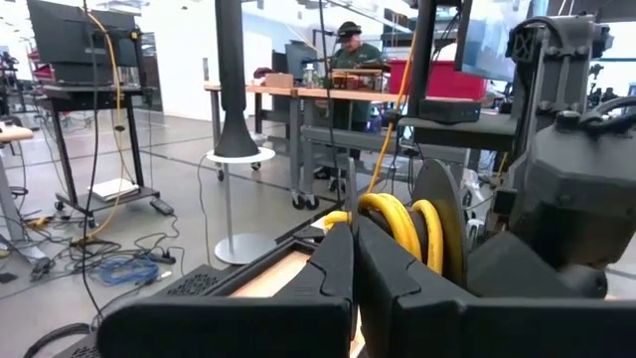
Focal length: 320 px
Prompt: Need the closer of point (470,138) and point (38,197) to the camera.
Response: Point (470,138), I think.

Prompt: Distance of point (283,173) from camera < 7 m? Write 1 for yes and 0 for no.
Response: 1

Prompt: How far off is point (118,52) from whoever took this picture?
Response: I'd say 2.17 m.

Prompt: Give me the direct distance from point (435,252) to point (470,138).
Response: That's roughly 0.78 m.

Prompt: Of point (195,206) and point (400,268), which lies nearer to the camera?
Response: The nearer one is point (400,268).

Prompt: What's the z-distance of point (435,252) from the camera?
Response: Roughly 0.11 m.

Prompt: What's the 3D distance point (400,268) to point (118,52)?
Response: approx 2.68 m

